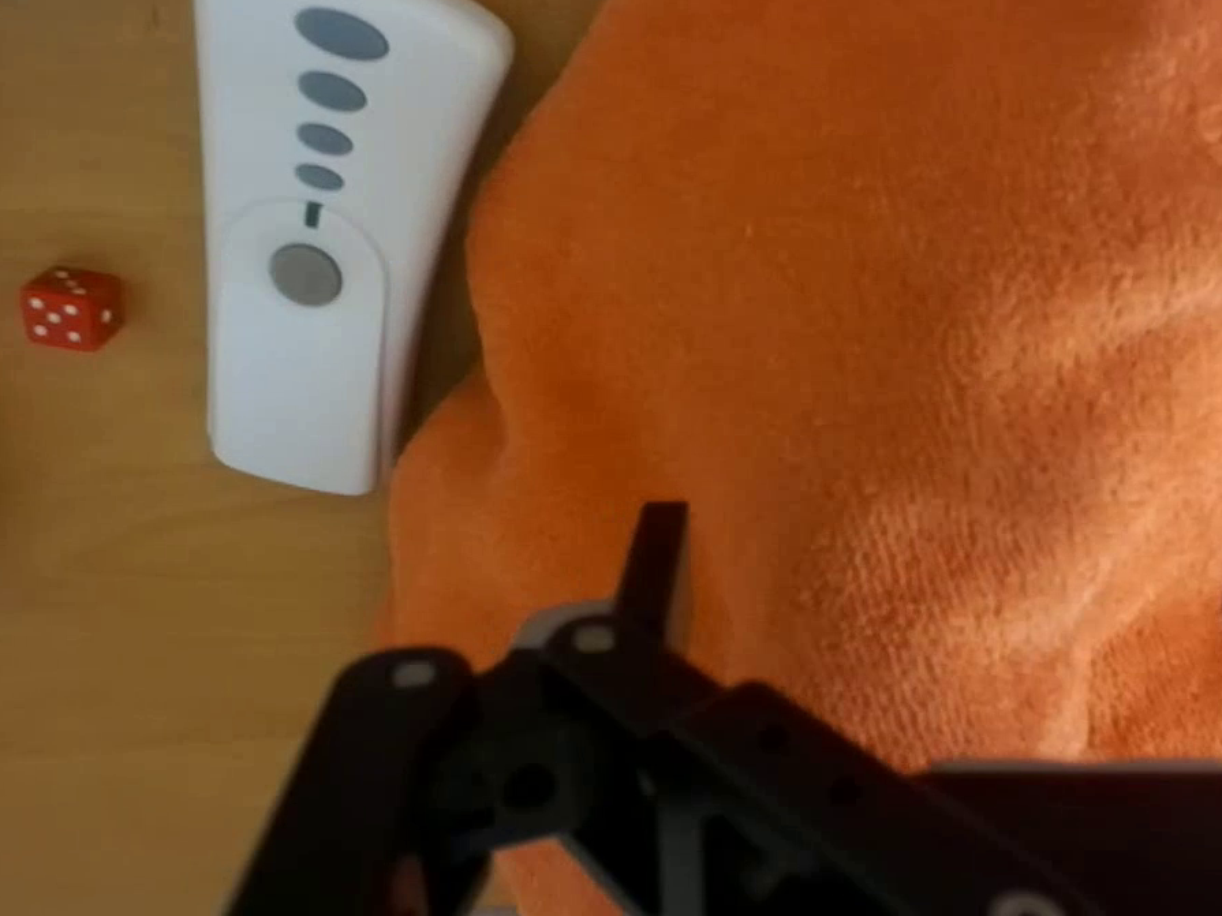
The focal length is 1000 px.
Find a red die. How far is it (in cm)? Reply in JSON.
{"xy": [74, 311], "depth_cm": 24.5}
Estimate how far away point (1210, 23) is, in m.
0.17
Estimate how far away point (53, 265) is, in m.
0.25
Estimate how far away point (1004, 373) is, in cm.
16.5
